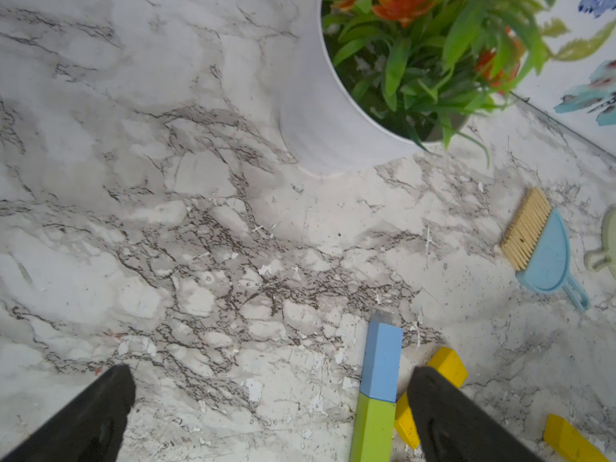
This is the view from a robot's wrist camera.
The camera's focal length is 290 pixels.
how far in front of the tool tip is the blue block at (382, 351), along the approach
Approx. 12.0 cm
Give the along-axis distance from the fingertip plane to the yellow block at (562, 435).
Approx. 11.8 cm
please estimate depth for the blue dustpan at (545, 276)
Approx. 36.5 cm
The gripper needs to line up with the blue dustpan at (545, 276); what side-to-side move does that take?
Right 35.2 cm
Estimate the vertical offset, in the gripper's own frame, from the end-effector axis to the yellow block at (562, 435).
Down 26.0 cm
Could you work out how far sideways the hand must move to line up with the blue block at (382, 351)?
Right 10.4 cm
